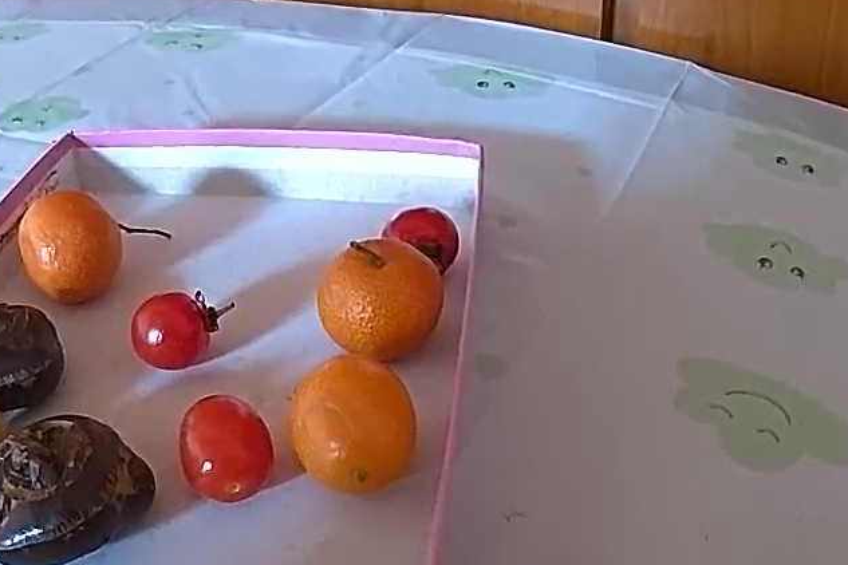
### To push the red tomato at pixel 228,451 aside, should the gripper travel along the right or left part of the frame?
left

### If this image were displayed mirrored, would the red tomato at pixel 228,451 show up on the left or right half?
right

